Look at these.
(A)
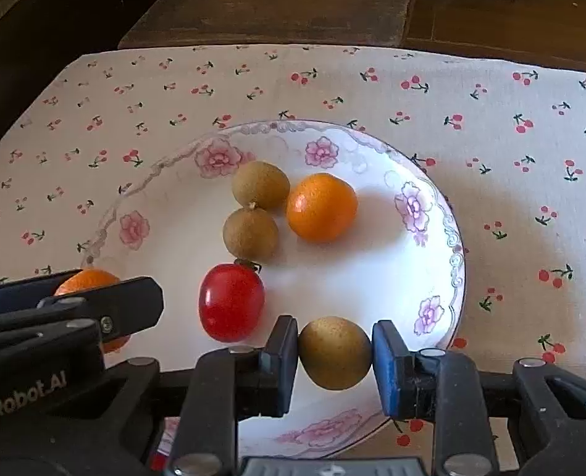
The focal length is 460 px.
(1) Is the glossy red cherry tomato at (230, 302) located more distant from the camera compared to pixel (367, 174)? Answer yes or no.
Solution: No
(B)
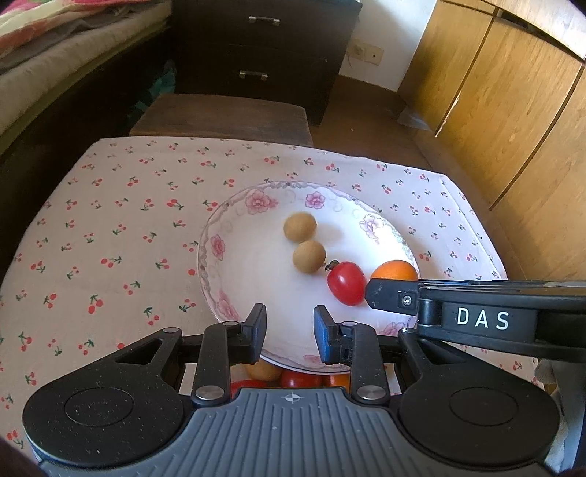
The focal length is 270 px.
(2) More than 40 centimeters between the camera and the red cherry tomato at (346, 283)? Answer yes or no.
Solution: No
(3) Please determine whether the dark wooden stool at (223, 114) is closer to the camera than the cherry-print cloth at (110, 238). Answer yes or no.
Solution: No
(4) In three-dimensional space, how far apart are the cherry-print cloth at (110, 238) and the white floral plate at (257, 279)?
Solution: 14.2 centimeters
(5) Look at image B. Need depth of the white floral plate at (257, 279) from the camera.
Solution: 21.9 centimeters
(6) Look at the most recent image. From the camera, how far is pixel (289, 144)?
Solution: 37.0 centimeters
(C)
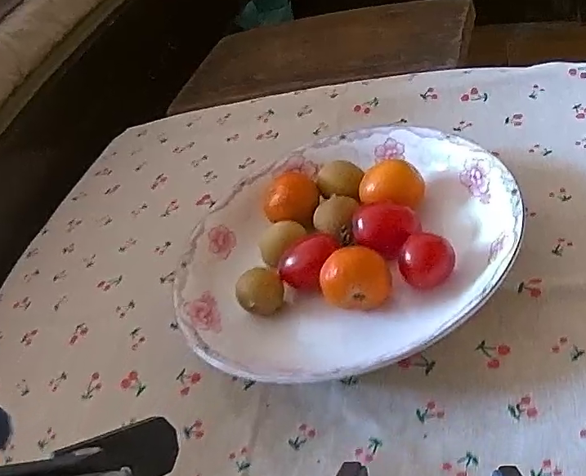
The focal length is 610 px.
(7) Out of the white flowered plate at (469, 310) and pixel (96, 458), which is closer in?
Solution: Pixel (96, 458)
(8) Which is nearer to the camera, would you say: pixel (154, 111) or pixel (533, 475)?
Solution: Pixel (533, 475)
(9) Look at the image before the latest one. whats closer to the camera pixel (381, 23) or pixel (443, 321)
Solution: Pixel (443, 321)
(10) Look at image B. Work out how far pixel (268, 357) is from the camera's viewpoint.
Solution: 15.3 centimeters
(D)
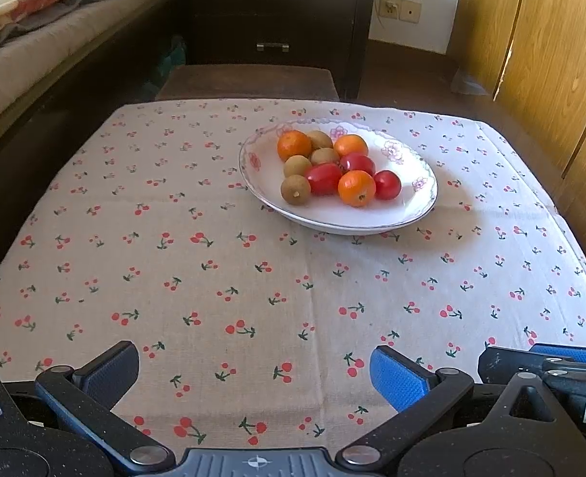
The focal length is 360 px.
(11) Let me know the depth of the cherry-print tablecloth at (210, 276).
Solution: 26.1 centimeters
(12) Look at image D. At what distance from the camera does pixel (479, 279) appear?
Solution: 28.3 centimeters
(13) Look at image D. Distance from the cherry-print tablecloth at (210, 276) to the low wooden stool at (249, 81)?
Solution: 39.4 centimeters
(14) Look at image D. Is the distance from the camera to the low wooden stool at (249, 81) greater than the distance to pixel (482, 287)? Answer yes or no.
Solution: Yes
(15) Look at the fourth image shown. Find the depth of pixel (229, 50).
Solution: 94.7 centimeters
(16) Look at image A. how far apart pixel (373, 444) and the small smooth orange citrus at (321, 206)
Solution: 11.2 centimeters
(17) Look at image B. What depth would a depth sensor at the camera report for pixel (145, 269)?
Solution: 20.5 centimeters
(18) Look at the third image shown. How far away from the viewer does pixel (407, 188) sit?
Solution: 32.3 centimeters
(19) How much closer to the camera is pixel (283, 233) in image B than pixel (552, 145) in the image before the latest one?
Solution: 10.2 centimeters
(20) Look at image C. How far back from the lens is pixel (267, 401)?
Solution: 28.9 centimeters
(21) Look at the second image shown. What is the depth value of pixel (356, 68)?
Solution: 108.4 centimeters
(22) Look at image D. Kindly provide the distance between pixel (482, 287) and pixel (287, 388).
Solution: 18.6 centimeters
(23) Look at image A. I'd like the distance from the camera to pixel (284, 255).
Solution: 23.6 centimeters
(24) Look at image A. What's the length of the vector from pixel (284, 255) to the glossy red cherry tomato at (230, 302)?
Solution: 4.8 centimeters
